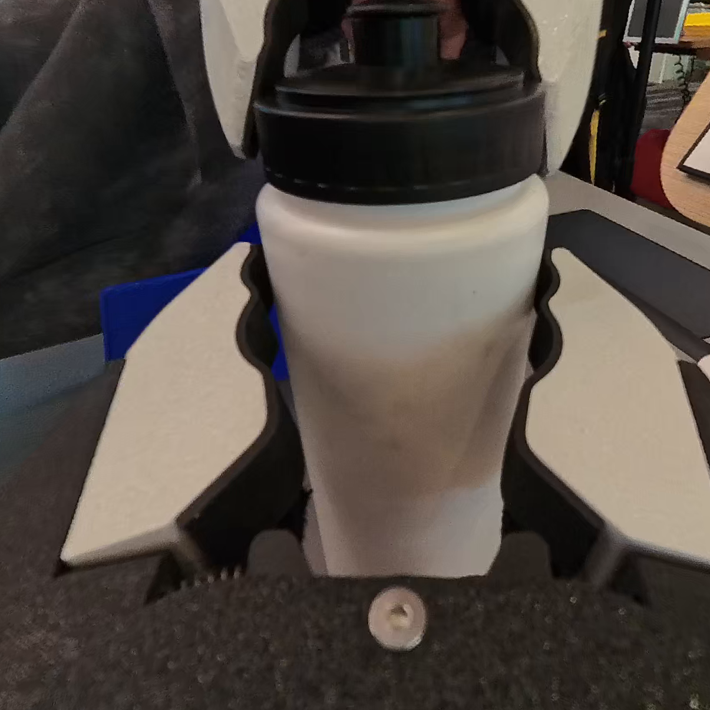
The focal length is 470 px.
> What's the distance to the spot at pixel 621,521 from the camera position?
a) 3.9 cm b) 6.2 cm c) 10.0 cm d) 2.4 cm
b)
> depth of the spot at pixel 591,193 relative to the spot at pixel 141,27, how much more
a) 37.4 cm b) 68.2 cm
a)
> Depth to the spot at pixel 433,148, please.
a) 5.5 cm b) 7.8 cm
b)
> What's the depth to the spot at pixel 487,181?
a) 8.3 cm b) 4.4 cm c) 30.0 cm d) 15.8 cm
a)
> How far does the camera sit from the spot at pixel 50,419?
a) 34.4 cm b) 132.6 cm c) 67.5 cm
a)
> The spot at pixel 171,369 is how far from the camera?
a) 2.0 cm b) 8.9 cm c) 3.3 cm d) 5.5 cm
b)
